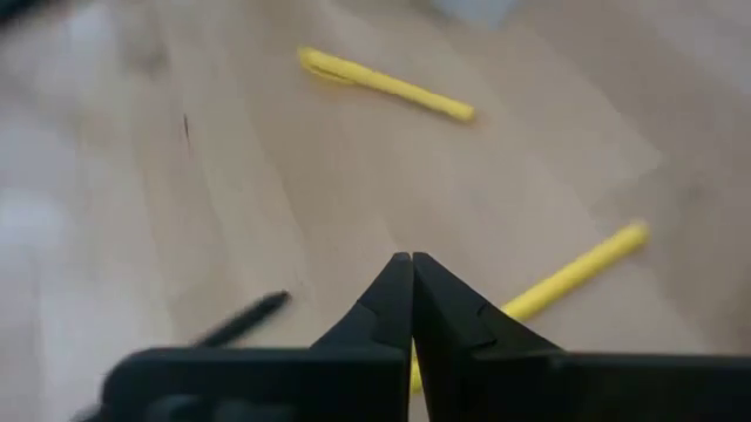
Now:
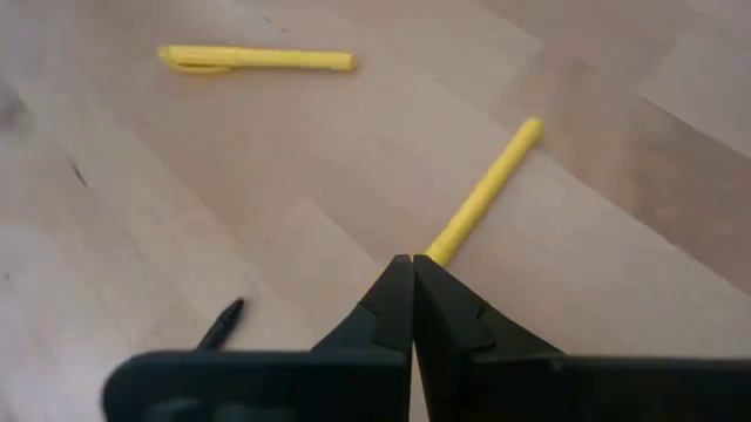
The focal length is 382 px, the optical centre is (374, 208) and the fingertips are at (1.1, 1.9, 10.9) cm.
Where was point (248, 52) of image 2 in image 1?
[378, 75]
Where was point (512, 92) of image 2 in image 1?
[619, 195]
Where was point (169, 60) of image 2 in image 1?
[304, 60]
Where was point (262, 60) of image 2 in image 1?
[389, 86]
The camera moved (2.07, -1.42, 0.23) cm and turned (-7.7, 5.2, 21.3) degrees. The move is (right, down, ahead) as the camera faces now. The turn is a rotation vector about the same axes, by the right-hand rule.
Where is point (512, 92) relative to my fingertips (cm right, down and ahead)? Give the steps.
In image 1: (619, 195)
Lens distortion: small
Without the rotation = (619, 195) rotated by (7.7, -5.2, -21.3) degrees = (550, 66)
Disparity in x = 550 - 512 = 38 px
Pixels from centre = 550 - 374 = 176 px
Depth = (focal length * move right - pixels from centre * move ahead) / disparity = (382 * 2.07 - 176 * 0.23) / 38 = (790.74 - 40.48) / 38 = 750.26 / 38 = 19.7 cm
Right of the camera = (x - centre x) * depth / focal length = (512 - 374) * 19.7 / 382 = 7.1 cm
Down from the camera = (y - centre y) * depth / focal length = (92 - 208) * 19.7 / 382 = -6.0 cm
Offset = (right, down, depth) - fingertips = (7.1, -6.0, 19.7) - (1.1, 1.9, 10.9) = (6.0, -7.9, 8.8) cm
If I closed now, would that point be between the fingertips? no
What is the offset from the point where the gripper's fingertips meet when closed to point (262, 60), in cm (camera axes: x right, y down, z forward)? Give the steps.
In image 1: (389, 86)
Lens distortion: small
Without the rotation = (389, 86) rotated by (7.7, -5.2, -21.3) degrees = (297, 36)
Disparity in x = 297 - 262 = 35 px
Pixels from centre = 297 - 374 = -77 px
Depth = (focal length * move right - pixels from centre * move ahead) / disparity = (382 * 2.07 - (-77) * 0.23) / 35 = (790.74 - (-17.71)) / 35 = 808.45 / 35 = 23.1 cm
Right of the camera = (x - centre x) * depth / focal length = (262 - 374) * 23.1 / 382 = -6.8 cm
Down from the camera = (y - centre y) * depth / focal length = (60 - 208) * 23.1 / 382 = -8.9 cm
Offset = (right, down, depth) - fingertips = (-6.8, -8.9, 23.1) - (1.1, 1.9, 10.9) = (-7.9, -10.8, 12.2) cm
If I closed now, would that point be between the fingertips? no
